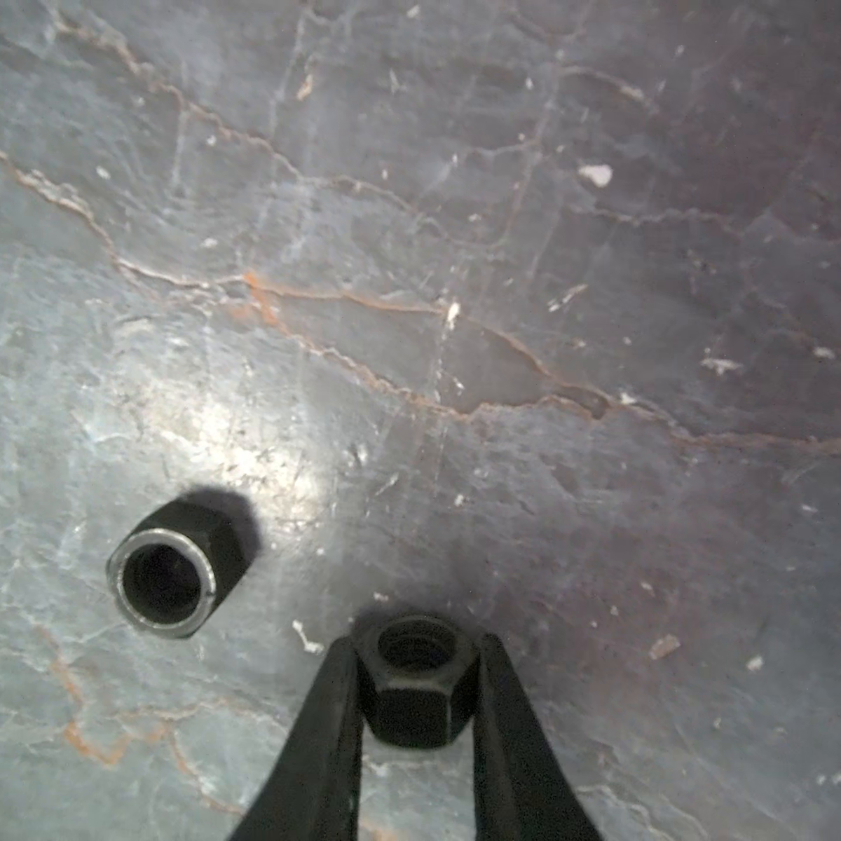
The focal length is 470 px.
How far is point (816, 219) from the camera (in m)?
0.085
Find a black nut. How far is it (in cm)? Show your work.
Position in the image: (413, 722)
Endpoints: (361, 681), (477, 681)
Size in the image = 477 - 361 = 116 px
Actual size ≈ 2.0 cm
Distance = focal length * actual size / size in the image = 470 * 2.0 / 116 = 8.1 cm
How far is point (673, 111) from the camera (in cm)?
8.3
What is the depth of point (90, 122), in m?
0.087
